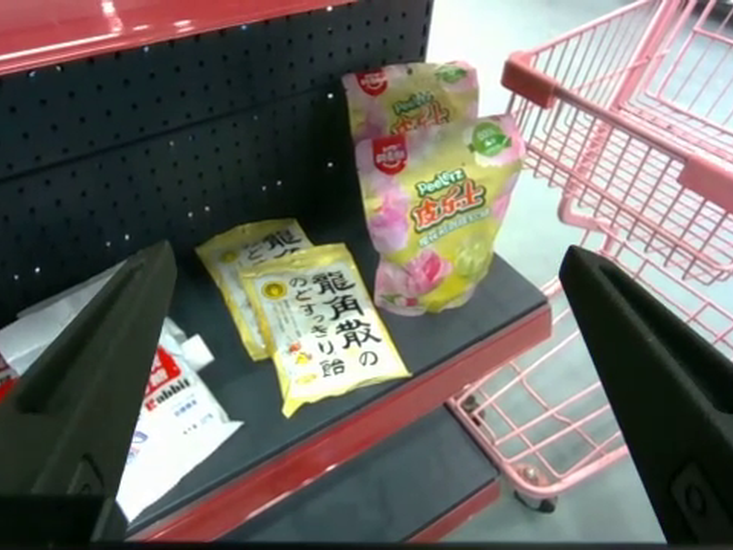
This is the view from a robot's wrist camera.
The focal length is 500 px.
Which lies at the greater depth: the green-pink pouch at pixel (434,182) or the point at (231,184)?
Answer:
I think the point at (231,184).
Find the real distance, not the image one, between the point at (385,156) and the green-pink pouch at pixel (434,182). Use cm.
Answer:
It's about 5.5cm.
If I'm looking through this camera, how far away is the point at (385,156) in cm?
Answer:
Somewhere near 48.2cm.
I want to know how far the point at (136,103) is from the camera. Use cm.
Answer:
47.7cm, roughly.
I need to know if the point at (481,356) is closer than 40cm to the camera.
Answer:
Nope.
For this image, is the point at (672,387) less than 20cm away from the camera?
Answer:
Yep.
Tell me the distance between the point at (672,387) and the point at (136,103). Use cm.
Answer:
Just about 51.2cm.
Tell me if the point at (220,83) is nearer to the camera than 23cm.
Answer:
Nope.
